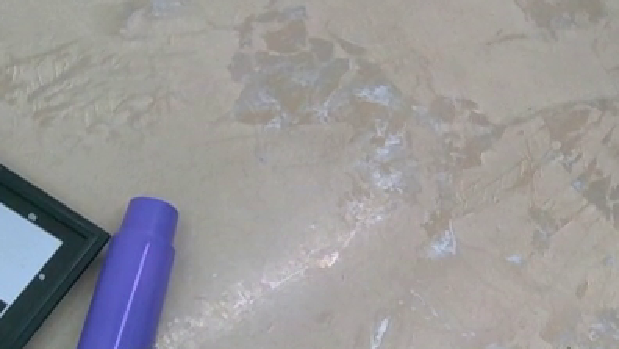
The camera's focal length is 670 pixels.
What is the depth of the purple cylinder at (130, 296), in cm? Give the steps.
Real size ≈ 3.0 cm
Endpoints: (95, 285), (161, 306)
Size in pixels = √((161 − 95)² + (306 − 285)²) = 69 px
Distance from the camera = focal length × real size ÷ size in pixels = 670 × 3.0 ÷ 69 = 29.1 cm
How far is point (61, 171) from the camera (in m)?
0.339
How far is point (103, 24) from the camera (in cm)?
36.9
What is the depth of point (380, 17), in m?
0.432
